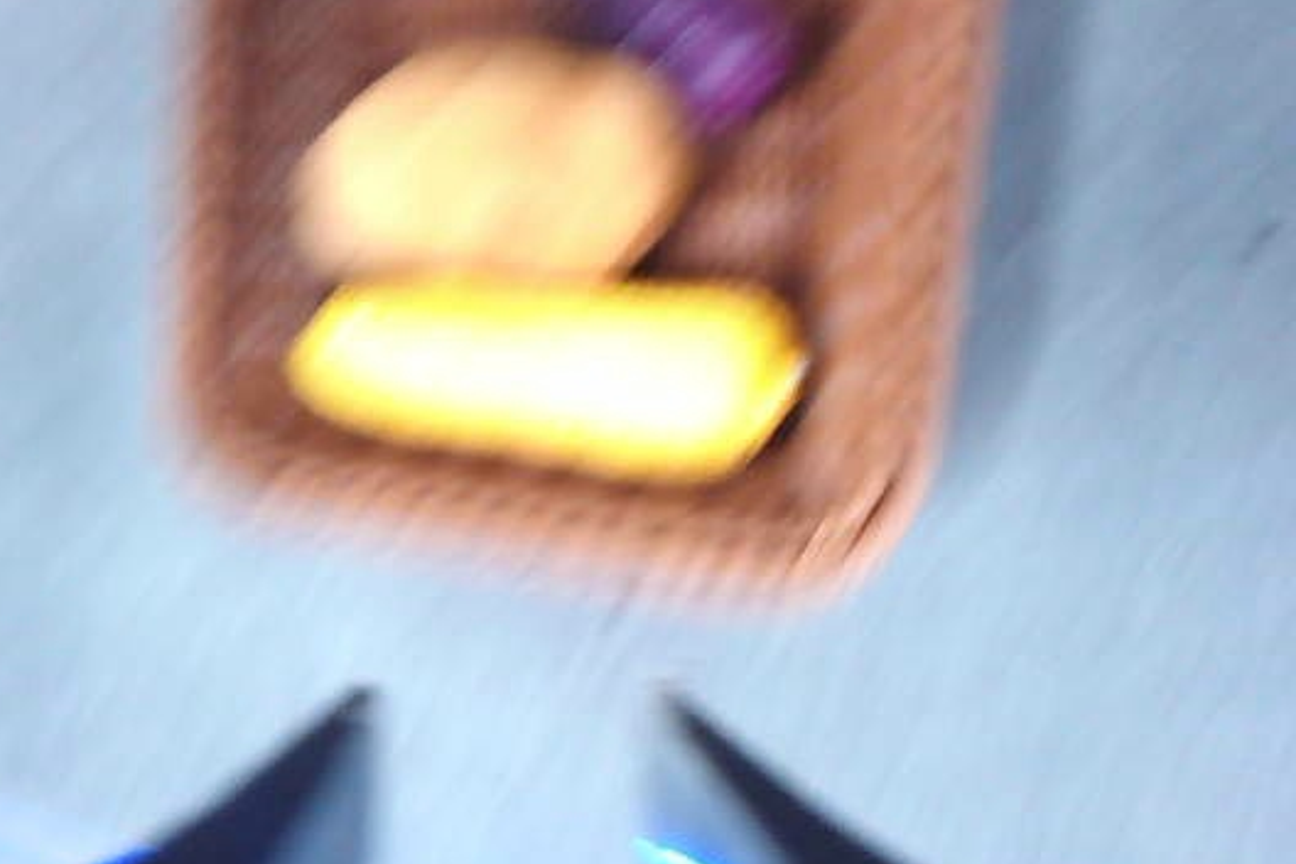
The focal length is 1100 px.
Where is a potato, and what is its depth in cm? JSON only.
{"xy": [497, 155], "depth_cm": 25.2}
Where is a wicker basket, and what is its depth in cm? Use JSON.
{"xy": [840, 202], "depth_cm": 29.2}
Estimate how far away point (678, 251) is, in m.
0.307
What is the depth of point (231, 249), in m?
0.298
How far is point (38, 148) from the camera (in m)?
0.381
